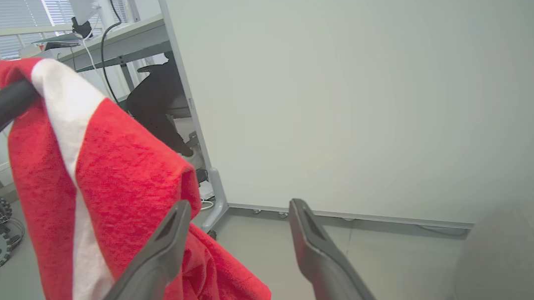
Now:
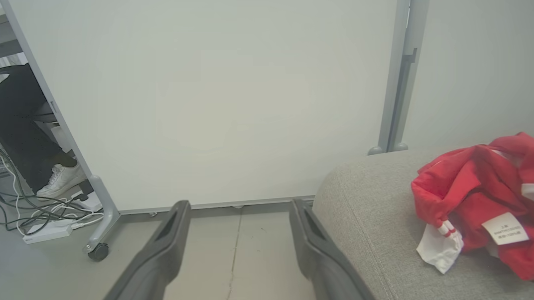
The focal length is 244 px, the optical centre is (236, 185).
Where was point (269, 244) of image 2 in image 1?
[386, 268]
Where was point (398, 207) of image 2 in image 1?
out of view
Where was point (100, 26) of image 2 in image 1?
[243, 27]
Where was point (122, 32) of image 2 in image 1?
[263, 32]
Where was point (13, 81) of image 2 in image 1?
[154, 79]
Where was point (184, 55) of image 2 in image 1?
[323, 54]
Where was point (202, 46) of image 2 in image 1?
[345, 42]
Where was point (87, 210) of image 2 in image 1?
[199, 197]
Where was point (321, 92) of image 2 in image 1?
[491, 98]
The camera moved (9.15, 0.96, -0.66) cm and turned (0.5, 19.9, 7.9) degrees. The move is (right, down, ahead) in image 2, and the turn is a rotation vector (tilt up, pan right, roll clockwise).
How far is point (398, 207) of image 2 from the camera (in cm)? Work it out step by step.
In image 1: out of view, so can't triangulate
Depth by eye ≈ 34.7 cm
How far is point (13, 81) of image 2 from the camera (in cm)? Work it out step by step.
In image 1: (154, 79)
Lens distortion: too large to triangulate
Depth by eye ≈ 120.9 cm
